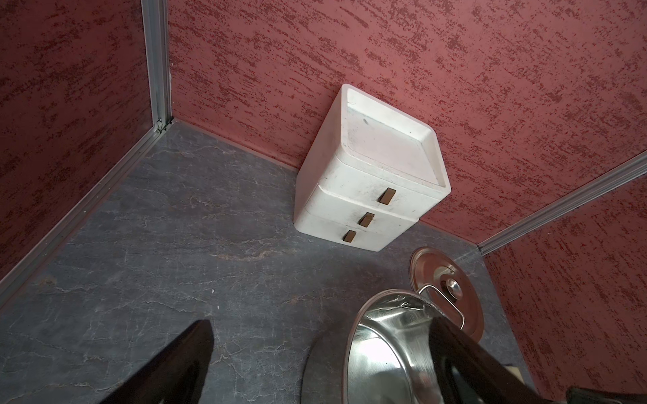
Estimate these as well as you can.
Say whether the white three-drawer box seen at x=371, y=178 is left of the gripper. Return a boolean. False
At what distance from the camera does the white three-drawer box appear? Approx. 17.2in
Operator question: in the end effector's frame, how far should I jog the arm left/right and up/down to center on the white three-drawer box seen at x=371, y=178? 3.8in to the right; 2.9in down
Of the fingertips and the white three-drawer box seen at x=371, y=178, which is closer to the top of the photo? The white three-drawer box seen at x=371, y=178
